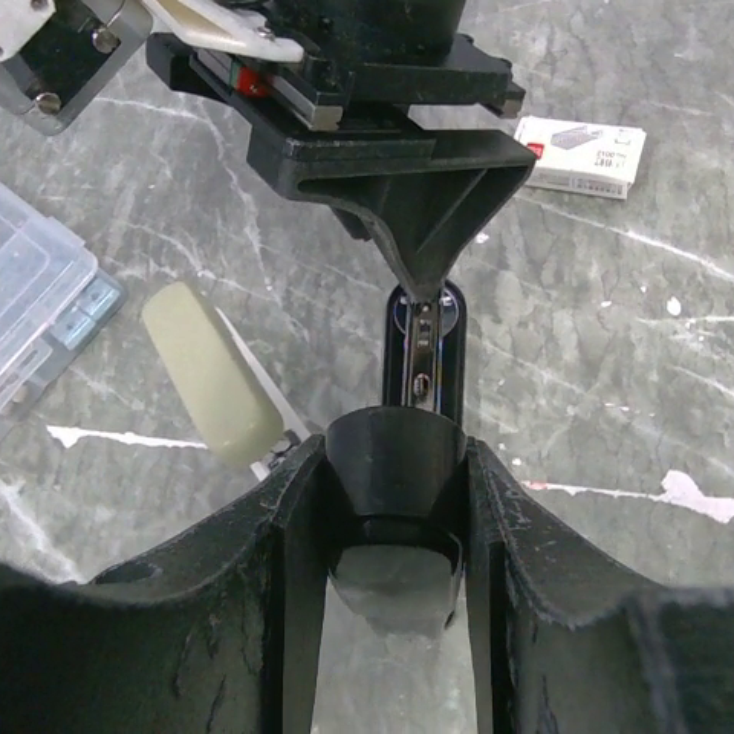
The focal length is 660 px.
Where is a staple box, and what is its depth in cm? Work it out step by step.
Location: (580, 155)
Edge pixels: (574, 192), (581, 123)
Span in pixels = √((581 − 574)² + (192 − 123)²) = 69 px
Real span ≈ 3.2 cm
Depth = focal length × real span ÷ span in pixels = 660 × 3.2 ÷ 69 = 30.6 cm
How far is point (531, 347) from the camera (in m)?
0.295
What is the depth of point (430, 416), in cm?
12.8
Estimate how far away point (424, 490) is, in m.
0.116
